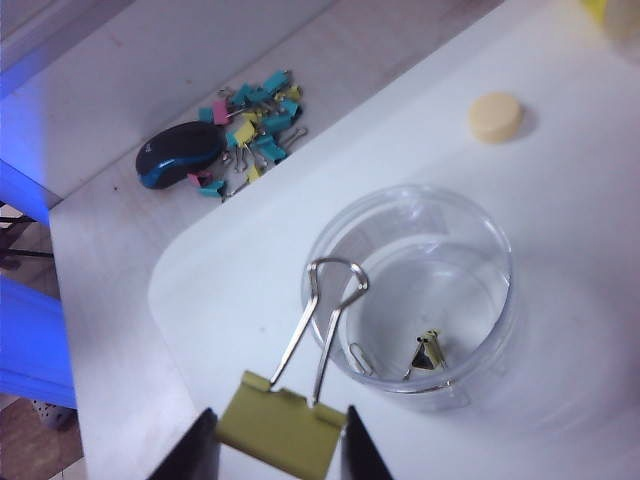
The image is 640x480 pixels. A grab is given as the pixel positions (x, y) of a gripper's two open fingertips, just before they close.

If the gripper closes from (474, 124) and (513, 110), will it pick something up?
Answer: No

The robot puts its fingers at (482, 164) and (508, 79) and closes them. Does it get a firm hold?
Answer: Yes

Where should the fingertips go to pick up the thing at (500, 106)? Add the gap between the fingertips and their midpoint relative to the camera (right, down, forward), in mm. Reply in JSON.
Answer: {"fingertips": [[452, 128], [540, 112]], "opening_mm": 55, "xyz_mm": [112, -78, 302]}

